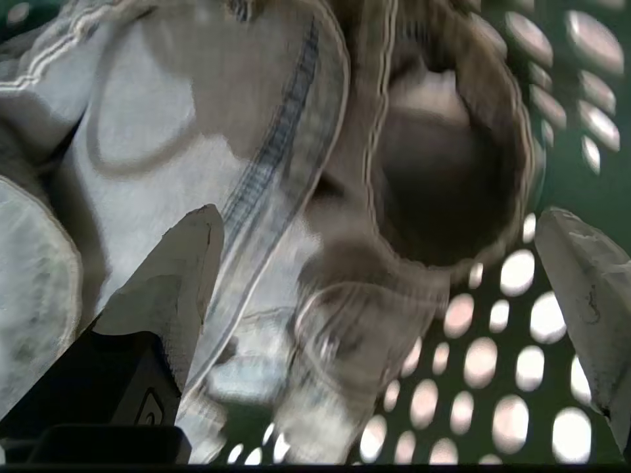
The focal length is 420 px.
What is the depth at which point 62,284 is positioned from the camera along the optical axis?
0.187 meters

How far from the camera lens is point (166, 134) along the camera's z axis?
181 millimetres

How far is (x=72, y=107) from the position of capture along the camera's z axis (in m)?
0.191

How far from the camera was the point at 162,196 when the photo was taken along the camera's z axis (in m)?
0.191

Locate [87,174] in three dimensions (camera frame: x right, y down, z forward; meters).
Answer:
(-0.100, -0.027, 0.194)

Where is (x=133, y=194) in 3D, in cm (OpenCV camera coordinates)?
(-7.9, -1.8, 19.2)

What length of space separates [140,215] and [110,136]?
35 millimetres

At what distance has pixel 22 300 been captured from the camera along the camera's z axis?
20.1 centimetres

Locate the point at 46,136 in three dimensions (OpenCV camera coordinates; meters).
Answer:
(-0.117, -0.044, 0.195)

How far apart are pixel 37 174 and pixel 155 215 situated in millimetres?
55

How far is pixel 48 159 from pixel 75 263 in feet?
0.171

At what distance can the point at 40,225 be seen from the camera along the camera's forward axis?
186 millimetres

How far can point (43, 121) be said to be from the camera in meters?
0.191

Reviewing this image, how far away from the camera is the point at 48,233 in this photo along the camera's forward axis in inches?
7.28

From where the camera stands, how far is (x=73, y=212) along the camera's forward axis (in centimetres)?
20.0
